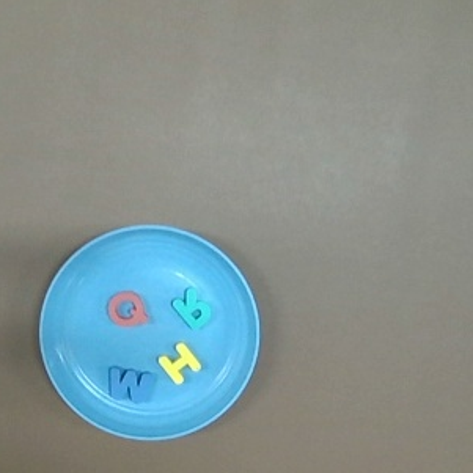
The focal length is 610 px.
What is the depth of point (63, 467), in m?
0.586
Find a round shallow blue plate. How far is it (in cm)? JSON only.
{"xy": [150, 321], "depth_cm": 56.3}
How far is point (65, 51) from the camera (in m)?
0.537
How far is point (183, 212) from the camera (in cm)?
55.6
